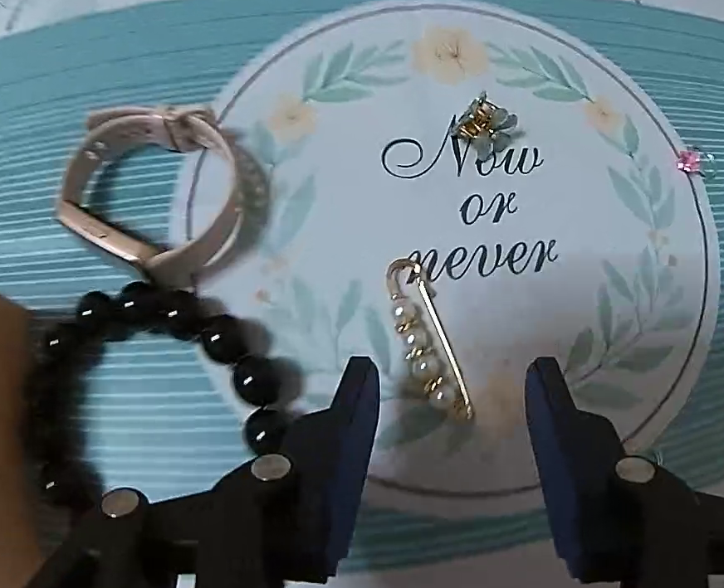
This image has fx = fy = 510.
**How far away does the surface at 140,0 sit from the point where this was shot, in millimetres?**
197 millimetres

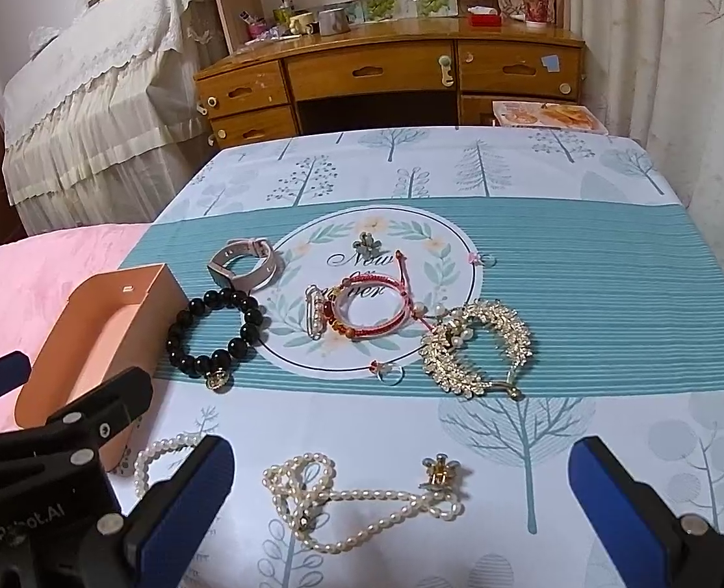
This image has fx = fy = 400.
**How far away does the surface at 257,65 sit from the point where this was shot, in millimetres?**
1039 millimetres

